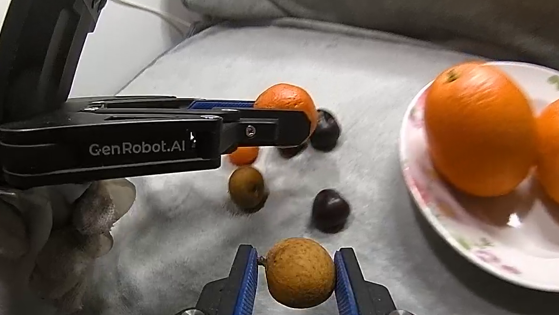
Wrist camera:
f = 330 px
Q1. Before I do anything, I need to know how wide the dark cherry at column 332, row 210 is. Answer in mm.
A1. Roughly 22 mm

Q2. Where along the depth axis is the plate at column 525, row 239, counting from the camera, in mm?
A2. Roughly 142 mm

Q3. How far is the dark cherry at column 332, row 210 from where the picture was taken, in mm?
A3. Roughly 182 mm

